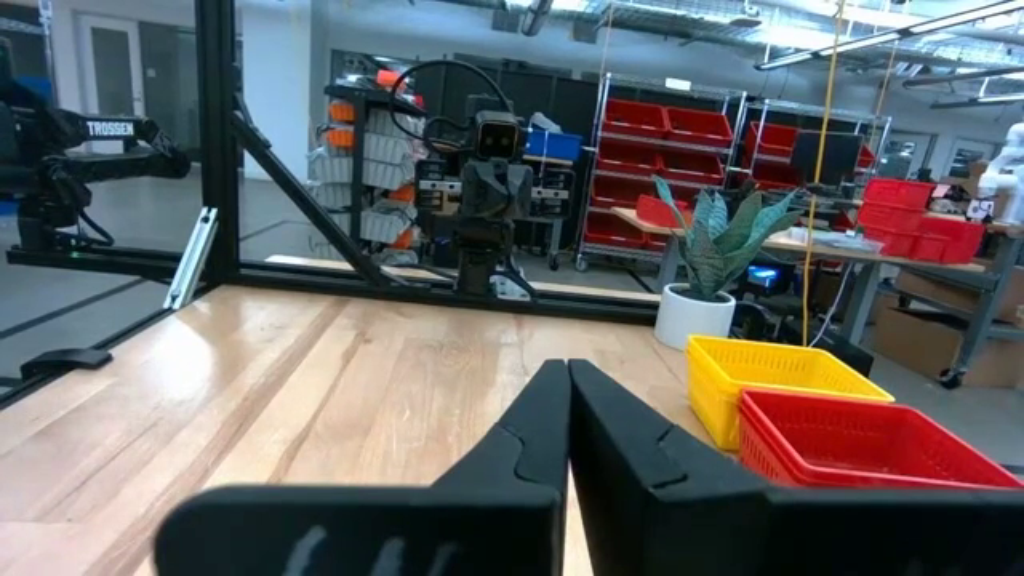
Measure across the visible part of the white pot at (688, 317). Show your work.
Actual size ≈ 9.2 cm
Edge pixels: (658, 311), (728, 327)
Apparent size = √((728 − 658)² + (327 − 311)²) = 72 px
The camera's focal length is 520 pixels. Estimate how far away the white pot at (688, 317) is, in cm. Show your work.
Distance from the camera = focal length × actual size ÷ apparent size = 520 × 9.2 ÷ 72 = 66.4 cm
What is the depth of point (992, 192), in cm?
260.3
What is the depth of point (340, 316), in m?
0.671
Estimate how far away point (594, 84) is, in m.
4.321
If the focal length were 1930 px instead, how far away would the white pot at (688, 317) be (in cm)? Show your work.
Distance from the camera = focal length × actual size ÷ apparent size = 1930 × 9.2 ÷ 72 = 246.6 cm
